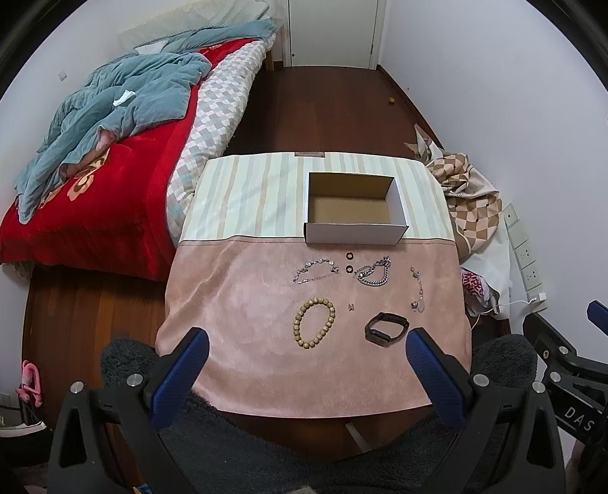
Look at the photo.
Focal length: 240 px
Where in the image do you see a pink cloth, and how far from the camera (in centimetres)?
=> 242,306, 38.8 cm
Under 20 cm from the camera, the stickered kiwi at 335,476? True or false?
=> I can't answer that: there isn't a stickered kiwi in the photo.
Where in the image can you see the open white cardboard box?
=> 355,232
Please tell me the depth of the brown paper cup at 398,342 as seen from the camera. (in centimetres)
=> This image doesn't seem to have a brown paper cup in it.
